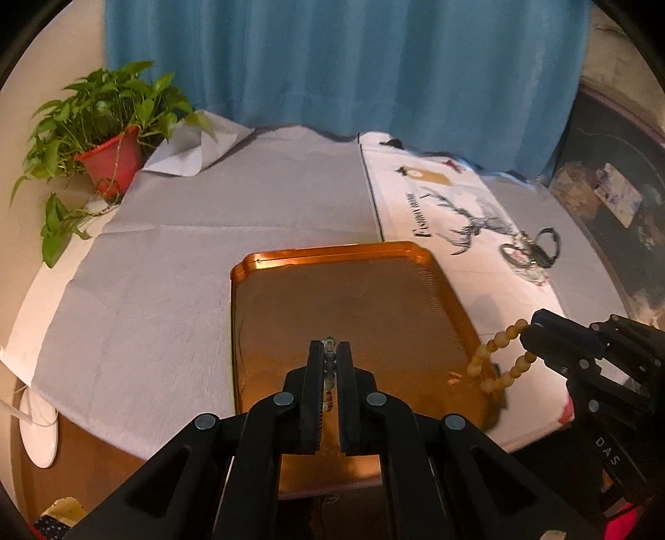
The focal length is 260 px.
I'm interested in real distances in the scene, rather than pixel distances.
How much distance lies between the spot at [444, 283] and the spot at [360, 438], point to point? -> 26.8 cm
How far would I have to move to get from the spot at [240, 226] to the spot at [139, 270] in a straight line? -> 16.2 cm
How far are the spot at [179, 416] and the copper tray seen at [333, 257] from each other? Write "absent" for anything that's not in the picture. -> 24.7 cm
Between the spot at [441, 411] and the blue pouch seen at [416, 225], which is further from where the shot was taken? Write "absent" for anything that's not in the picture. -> absent
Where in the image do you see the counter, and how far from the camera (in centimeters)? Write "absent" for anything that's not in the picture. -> [166, 270], 28.6 cm
